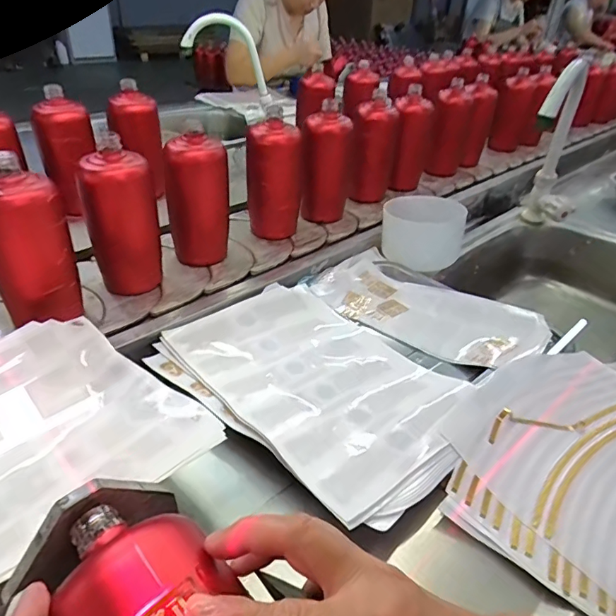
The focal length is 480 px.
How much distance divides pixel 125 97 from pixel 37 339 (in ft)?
1.622

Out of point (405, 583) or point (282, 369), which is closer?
point (405, 583)

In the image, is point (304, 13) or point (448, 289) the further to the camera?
point (304, 13)

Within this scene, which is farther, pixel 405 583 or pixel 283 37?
pixel 283 37

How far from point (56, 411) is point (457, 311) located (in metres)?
0.480

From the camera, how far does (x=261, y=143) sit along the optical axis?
69.8 centimetres

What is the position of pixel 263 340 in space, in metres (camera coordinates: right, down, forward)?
(-0.053, 0.038, 0.573)

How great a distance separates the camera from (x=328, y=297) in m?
0.657

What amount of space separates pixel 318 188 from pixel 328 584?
688 mm

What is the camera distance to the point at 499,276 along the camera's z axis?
101.1cm

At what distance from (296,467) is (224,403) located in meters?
0.103

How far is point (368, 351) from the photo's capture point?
0.561 meters

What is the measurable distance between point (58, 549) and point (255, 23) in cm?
177.4

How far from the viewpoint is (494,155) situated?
1.324 m

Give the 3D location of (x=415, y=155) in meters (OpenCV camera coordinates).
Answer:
(0.223, -0.319, 1.005)

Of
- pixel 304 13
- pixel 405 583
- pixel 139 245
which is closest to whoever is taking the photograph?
pixel 405 583

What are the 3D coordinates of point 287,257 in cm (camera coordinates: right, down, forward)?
(-3.0, -7.5, 71.4)

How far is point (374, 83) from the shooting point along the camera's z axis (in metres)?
1.128

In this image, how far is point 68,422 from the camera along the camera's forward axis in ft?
1.305

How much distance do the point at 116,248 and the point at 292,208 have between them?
11.23 inches

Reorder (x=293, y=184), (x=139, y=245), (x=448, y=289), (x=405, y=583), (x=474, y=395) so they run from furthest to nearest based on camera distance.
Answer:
1. (x=293, y=184)
2. (x=448, y=289)
3. (x=139, y=245)
4. (x=474, y=395)
5. (x=405, y=583)

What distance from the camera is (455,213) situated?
28.01 inches

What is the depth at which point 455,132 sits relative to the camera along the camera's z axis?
1130 mm
